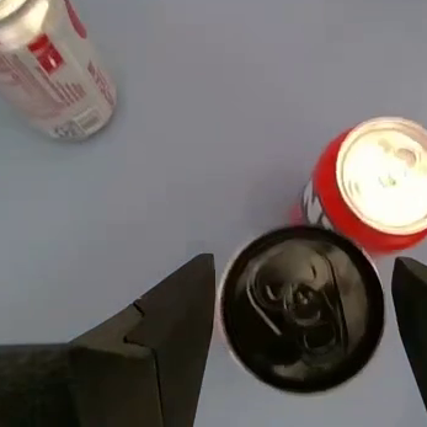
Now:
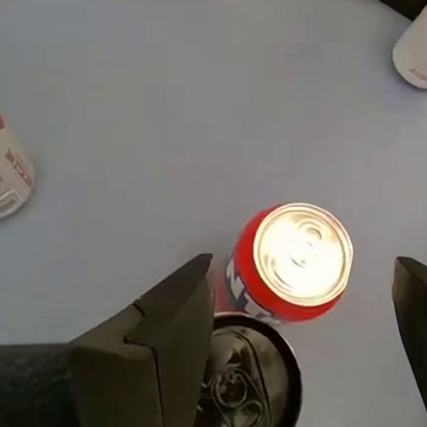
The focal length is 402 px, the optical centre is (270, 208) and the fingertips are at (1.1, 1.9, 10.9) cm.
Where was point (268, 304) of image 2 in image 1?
[350, 230]
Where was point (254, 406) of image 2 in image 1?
[328, 327]
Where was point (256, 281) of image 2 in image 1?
[337, 203]
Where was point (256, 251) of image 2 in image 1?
[339, 171]
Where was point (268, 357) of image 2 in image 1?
[347, 277]
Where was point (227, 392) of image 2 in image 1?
[299, 309]
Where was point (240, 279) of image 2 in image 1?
[319, 202]
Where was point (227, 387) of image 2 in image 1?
[299, 304]
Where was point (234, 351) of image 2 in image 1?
[310, 265]
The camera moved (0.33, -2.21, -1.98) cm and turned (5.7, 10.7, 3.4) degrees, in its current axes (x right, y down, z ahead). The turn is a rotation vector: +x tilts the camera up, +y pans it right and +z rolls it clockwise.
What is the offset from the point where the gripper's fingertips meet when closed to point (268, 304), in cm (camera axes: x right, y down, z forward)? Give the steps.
Same point in image 1: (350, 230)
Lens distortion: small
With the camera's turn undone = (350, 230) rotated by (-5.7, -10.7, -3.4) degrees = (277, 267)
Parallax in y = 267 - 304 = -37 px
Pixels from centre = 267 - 208 = 59 px
Depth = (focal length * move down - pixels from centre * move ahead) / parallax = (402 * (-2.21) - 59 * (-1.98)) / (-37) = (-888.42 - (-116.82)) / (-37) = -771.6 / (-37) = 20.9 cm
Right of the camera = (x - centre x) * depth / focal length = (268 - 270) * 20.9 / 402 = -0.1 cm
Down from the camera = (y - centre y) * depth / focal length = (304 - 208) * 20.9 / 402 = 5.0 cm
From the fingertips = (right, down, depth) - fingertips = (-0.1, 5.0, 20.9) - (1.1, 1.9, 10.9) = (-1.2, 3.1, 10.0) cm
Between the fingers? no
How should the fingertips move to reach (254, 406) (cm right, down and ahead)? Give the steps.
Same point in image 1: (328, 327)
Lens distortion: small
With the camera's turn undone = (328, 327) rotated by (-5.7, -10.7, -3.4) degrees = (262, 369)
Parallax in y = 369 - 406 = -37 px
Pixels from centre = 369 - 208 = 161 px
Depth = (focal length * move down - pixels from centre * move ahead) / parallax = (402 * (-2.21) - 161 * (-1.98)) / (-37) = (-888.42 - (-318.78)) / (-37) = -569.64 / (-37) = 15.4 cm
Right of the camera = (x - centre x) * depth / focal length = (254 - 270) * 15.4 / 402 = -0.6 cm
Down from the camera = (y - centre y) * depth / focal length = (406 - 208) * 15.4 / 402 = 7.6 cm
From the fingertips = (right, down, depth) - fingertips = (-0.6, 7.6, 15.4) - (1.1, 1.9, 10.9) = (-1.7, 5.7, 4.5) cm
Between the fingers? no
